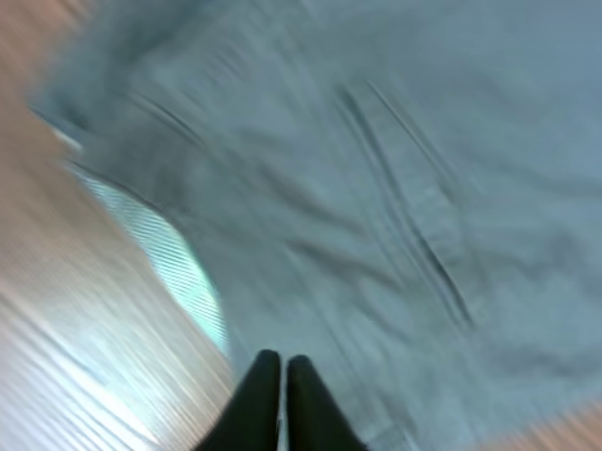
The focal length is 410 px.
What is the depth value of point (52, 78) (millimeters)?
Approx. 229 mm
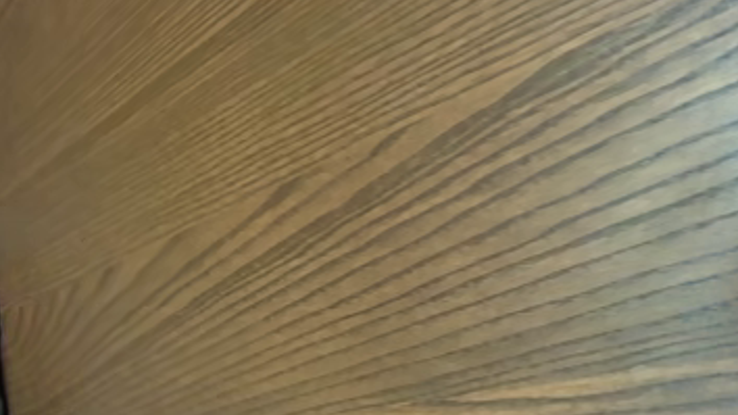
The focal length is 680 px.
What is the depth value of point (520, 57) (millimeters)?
Approx. 261 mm
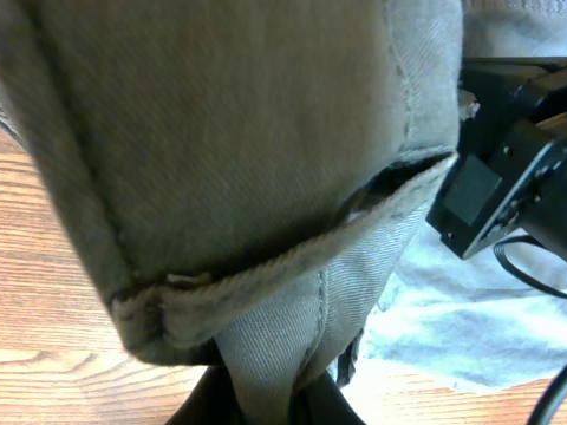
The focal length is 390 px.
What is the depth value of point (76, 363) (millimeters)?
Approx. 304 mm
